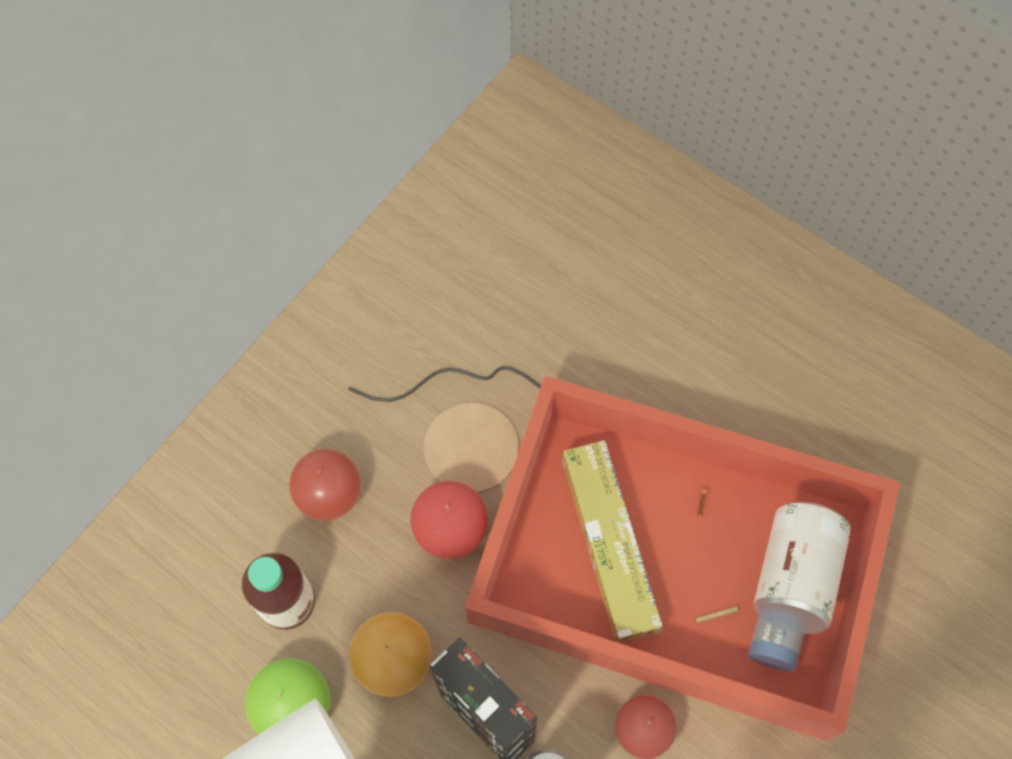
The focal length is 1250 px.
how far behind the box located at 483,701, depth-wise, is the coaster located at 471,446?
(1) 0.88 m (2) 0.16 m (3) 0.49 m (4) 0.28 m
4
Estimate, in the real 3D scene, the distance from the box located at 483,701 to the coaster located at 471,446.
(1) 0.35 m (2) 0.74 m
1
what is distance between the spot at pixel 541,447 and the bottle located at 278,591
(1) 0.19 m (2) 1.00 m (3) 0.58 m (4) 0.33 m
4
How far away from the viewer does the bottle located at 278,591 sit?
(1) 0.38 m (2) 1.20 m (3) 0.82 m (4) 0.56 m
2
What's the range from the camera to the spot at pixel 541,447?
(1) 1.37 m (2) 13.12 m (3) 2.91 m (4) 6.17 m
1
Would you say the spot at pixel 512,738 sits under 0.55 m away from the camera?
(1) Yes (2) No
2
